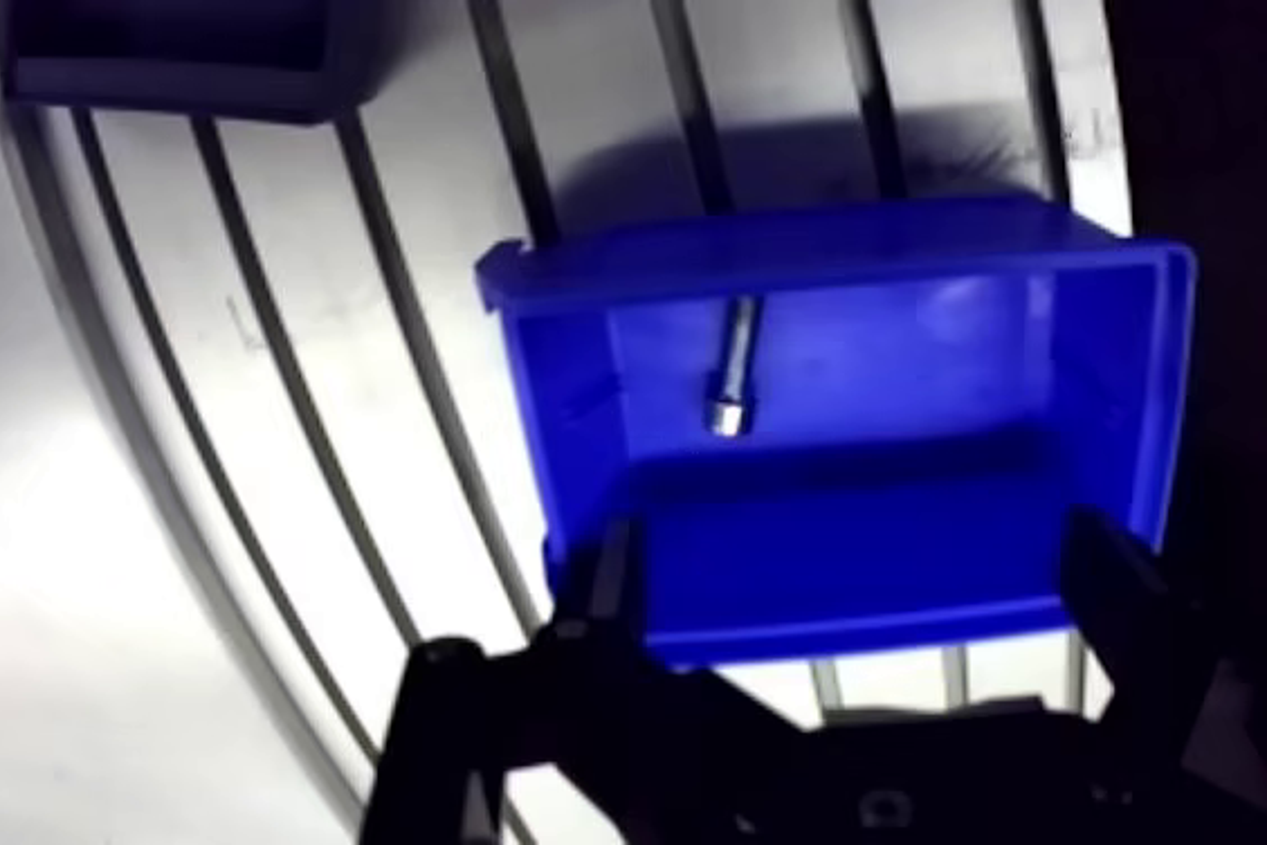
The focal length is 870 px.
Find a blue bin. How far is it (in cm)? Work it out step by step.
Location: (1115, 360)
Edge pixels: (830, 209), (875, 649)
Size in pixels = √((875 - 830)² + (649 - 209)²) = 442 px
Physical size ≈ 11.4 cm
Distance = focal length · physical size / size in pixels = 870 · 11.4 / 442 = 22.4 cm
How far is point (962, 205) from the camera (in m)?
0.217
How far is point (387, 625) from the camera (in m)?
0.309
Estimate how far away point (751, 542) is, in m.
0.251
